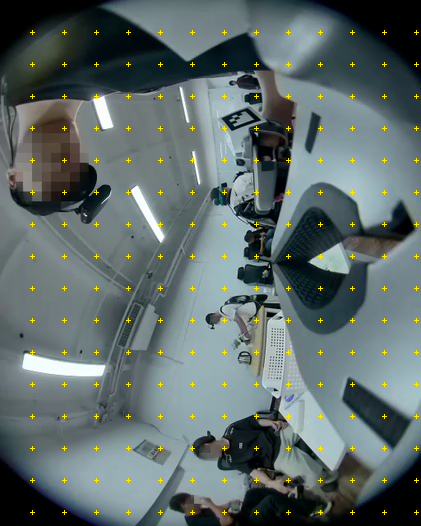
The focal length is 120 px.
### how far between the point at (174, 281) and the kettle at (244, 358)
2.61 m

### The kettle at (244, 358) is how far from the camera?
1.77 m

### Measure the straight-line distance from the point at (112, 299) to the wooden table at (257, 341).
2.79 m

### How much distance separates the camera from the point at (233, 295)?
3.05 m

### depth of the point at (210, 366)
2.18 m

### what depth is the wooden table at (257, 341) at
1.66 m

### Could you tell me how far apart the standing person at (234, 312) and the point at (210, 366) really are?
1.40 m

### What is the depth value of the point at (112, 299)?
2.07 m

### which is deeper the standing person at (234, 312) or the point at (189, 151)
The point at (189, 151)

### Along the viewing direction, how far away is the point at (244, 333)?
1.91 m

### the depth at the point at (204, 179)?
5.23 m

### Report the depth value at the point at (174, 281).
3.49 m

